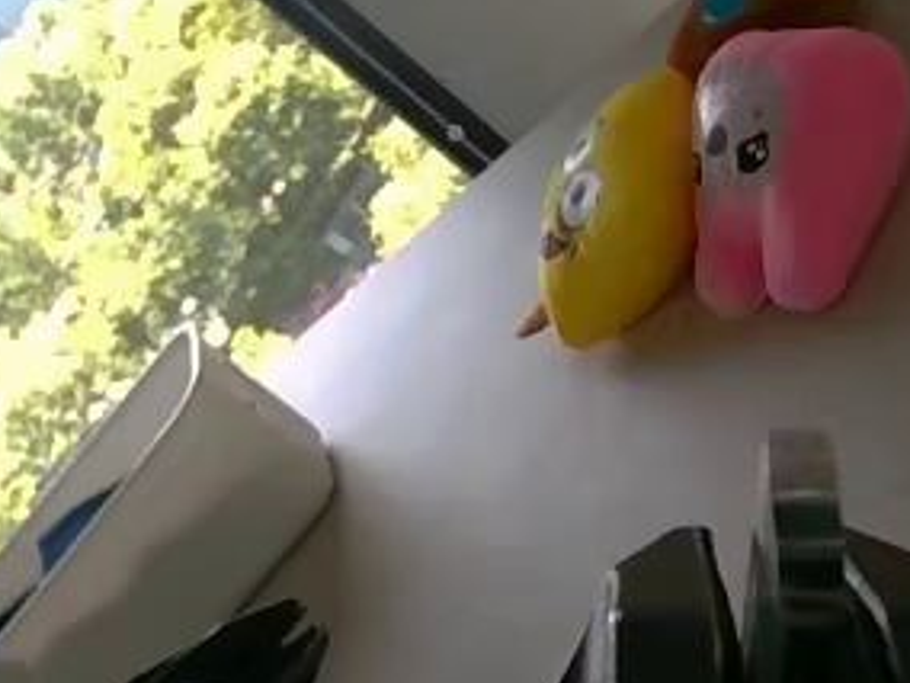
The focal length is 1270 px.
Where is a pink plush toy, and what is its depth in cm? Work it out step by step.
Location: (802, 139)
Opposite edges: (804, 30), (804, 309)
Size in the image = 309 - 30 = 279 px
Real size ~ 8.9 cm
Distance = focal length * real size / size in the image = 1270 * 8.9 / 279 = 40.5 cm
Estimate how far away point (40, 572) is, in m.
0.654
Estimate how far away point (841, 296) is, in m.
0.406
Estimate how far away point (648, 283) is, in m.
0.467
